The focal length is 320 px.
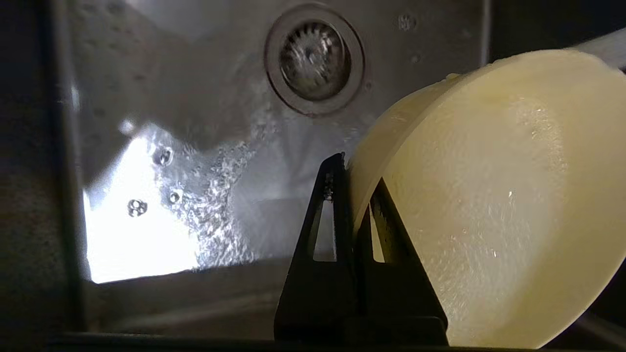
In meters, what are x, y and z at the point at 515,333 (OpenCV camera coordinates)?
(0.090, 0.066, 0.139)

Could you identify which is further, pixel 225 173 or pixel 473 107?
pixel 225 173

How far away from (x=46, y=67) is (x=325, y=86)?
0.828ft

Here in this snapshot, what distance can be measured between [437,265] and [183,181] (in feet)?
0.849

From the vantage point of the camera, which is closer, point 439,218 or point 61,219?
point 439,218

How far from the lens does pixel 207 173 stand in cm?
32.9

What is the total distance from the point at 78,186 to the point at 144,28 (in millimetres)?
158

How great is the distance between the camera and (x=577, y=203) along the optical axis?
142 mm

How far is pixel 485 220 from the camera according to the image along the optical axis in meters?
0.158

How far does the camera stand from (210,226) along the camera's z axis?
0.337 m

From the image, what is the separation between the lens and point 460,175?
0.153 m

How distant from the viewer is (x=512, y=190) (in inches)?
6.07

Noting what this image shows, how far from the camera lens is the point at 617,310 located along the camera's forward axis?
1.008 ft

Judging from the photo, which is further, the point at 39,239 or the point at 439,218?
the point at 39,239

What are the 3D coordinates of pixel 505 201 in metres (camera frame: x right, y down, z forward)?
(0.096, 0.008, 0.156)

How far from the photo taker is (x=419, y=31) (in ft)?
1.300

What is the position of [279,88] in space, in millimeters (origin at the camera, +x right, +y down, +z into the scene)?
(-36, -104, 343)

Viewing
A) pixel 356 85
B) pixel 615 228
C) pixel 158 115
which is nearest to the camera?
pixel 615 228

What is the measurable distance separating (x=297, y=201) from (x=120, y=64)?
0.222m

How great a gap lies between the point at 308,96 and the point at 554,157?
0.838 feet

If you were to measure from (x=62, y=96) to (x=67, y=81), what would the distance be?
0.048 ft

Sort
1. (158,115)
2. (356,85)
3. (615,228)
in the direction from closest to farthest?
1. (615,228)
2. (158,115)
3. (356,85)

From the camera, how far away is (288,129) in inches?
13.90
